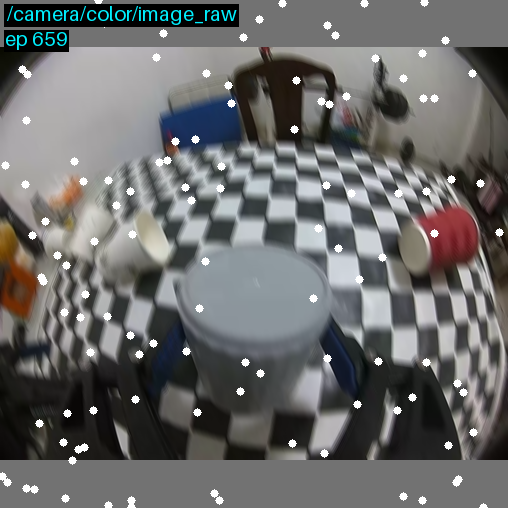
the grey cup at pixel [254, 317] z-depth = 0.08m
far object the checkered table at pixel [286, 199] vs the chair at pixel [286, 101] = the chair
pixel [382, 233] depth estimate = 0.22m
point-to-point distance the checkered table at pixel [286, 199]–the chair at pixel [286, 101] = 0.69m
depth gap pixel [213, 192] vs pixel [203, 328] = 0.22m
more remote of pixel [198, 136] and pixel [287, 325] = pixel [198, 136]
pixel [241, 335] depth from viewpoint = 0.08m
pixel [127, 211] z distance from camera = 0.31m
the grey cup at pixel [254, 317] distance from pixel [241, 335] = 0.01m
